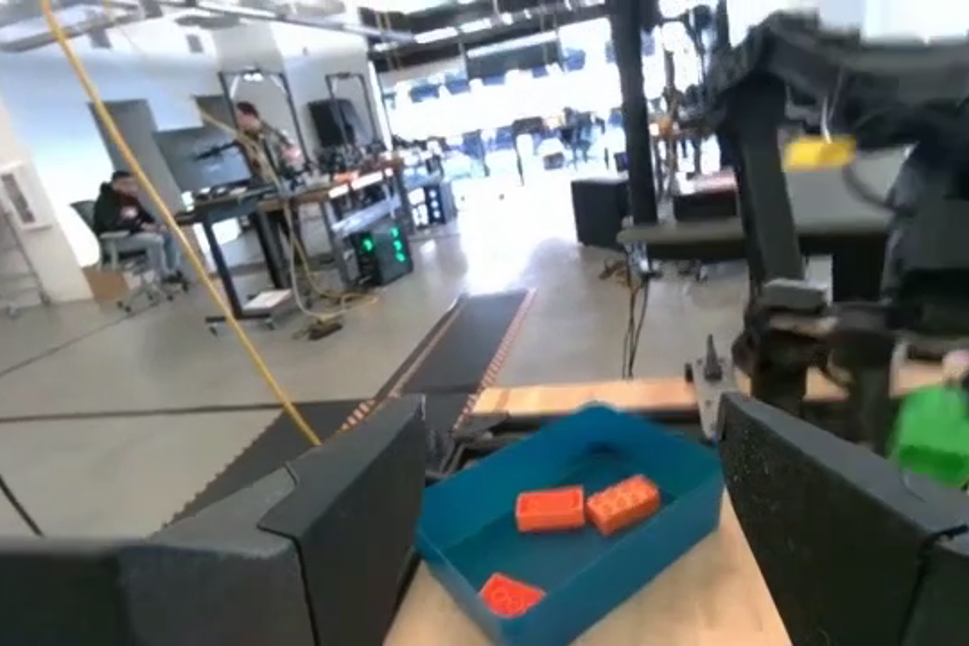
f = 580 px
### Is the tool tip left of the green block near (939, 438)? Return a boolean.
True

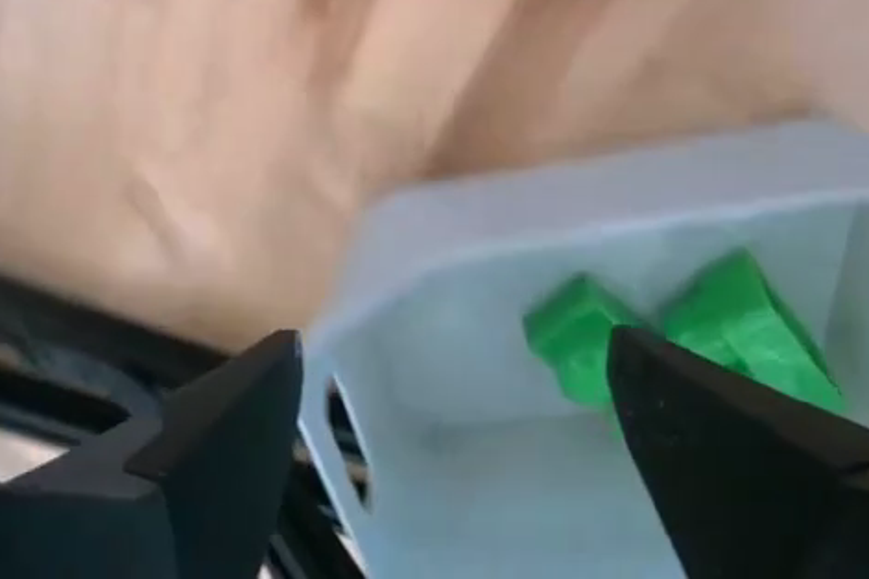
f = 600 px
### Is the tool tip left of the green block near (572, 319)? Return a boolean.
True

